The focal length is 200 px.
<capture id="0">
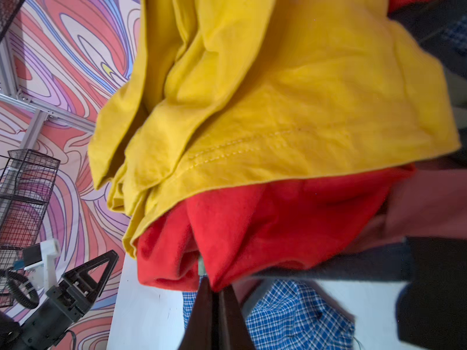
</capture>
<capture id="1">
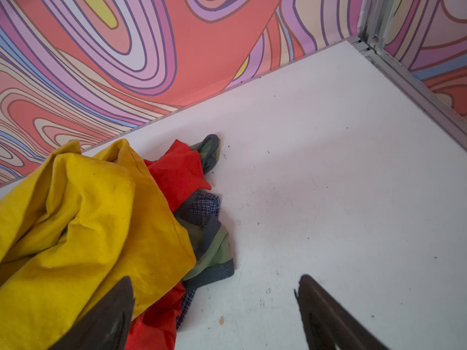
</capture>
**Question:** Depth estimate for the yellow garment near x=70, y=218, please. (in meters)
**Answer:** It's roughly 0.178 m from the lens.

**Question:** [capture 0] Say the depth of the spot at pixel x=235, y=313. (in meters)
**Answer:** 0.069 m, roughly.

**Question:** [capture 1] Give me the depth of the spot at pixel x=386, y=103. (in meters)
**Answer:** The camera is 0.314 m from the spot at pixel x=386, y=103.

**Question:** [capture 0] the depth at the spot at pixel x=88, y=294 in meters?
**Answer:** It's 0.289 m away.

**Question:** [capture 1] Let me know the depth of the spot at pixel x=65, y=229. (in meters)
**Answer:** 0.184 m.

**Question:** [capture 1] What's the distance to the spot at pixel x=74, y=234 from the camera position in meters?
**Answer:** The camera is 0.168 m from the spot at pixel x=74, y=234.

